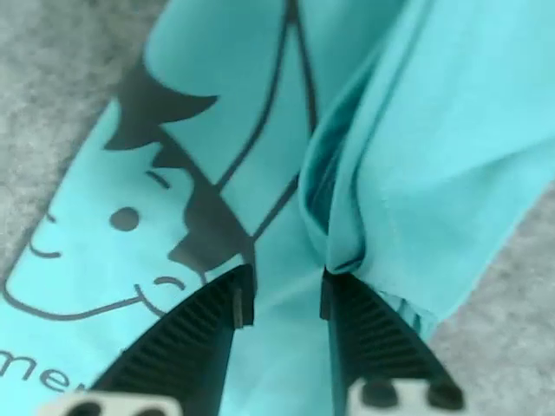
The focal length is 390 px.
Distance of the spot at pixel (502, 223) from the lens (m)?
It's about 0.118 m away.
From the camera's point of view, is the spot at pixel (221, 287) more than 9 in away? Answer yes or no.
No.
